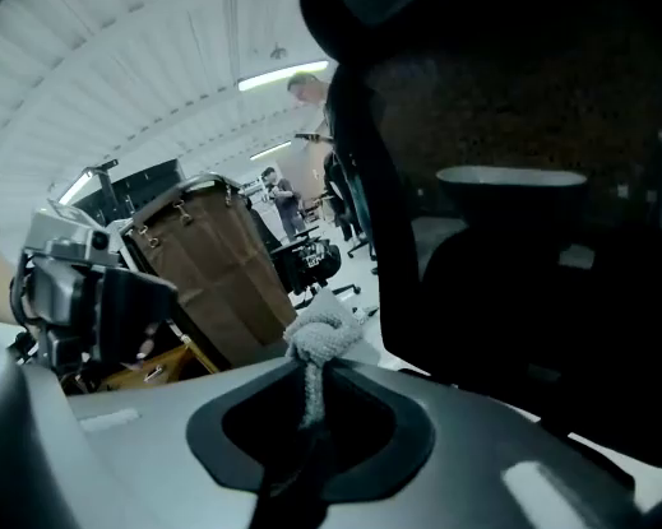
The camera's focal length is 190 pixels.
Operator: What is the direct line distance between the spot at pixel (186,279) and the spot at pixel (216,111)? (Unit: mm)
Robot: 3362 mm.
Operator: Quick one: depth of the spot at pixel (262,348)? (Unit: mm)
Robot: 671 mm.
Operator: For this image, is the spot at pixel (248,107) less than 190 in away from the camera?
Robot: Yes.
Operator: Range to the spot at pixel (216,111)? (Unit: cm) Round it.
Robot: 228 cm.
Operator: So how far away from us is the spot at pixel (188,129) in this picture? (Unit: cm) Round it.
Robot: 231 cm.
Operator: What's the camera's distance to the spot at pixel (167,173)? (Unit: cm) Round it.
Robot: 112 cm.
